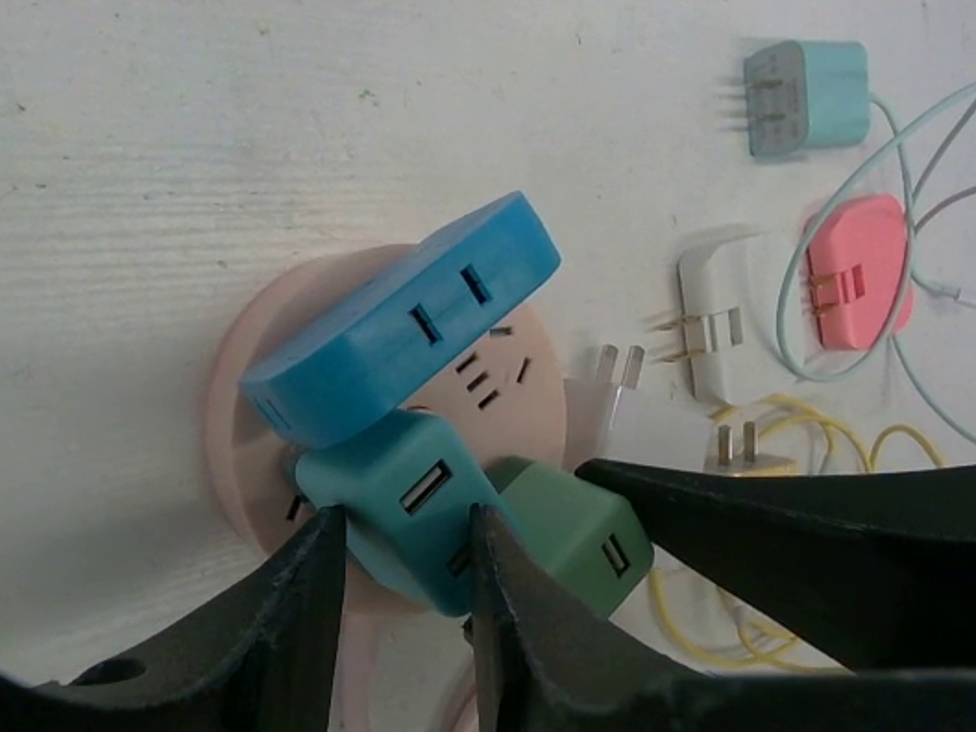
As the image shows it, is the teal plug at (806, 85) left or right of the round pink socket?
right
Is the width of the teal plug smaller than 4.2in?
yes
which way does the teal plug move in the image to get to the round pink socket, up or down?
down
